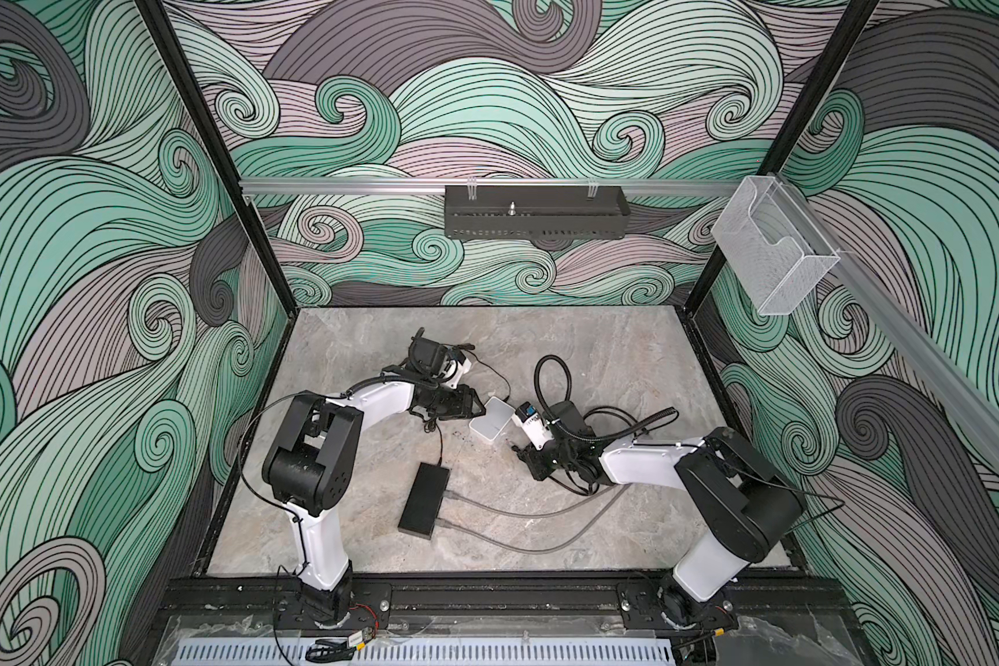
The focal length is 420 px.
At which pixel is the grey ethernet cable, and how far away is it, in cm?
(452, 495), 87.3 cm
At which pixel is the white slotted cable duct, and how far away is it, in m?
(188, 651), 0.704 m
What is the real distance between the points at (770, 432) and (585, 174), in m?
0.73
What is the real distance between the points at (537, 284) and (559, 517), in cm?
65.8
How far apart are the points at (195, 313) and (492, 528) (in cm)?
74.6
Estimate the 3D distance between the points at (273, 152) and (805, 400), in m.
1.26
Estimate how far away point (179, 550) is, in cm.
80.5
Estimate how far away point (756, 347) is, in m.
1.02
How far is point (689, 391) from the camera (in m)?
1.07
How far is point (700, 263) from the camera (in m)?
1.18
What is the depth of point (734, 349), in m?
1.10
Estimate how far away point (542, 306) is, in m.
1.28
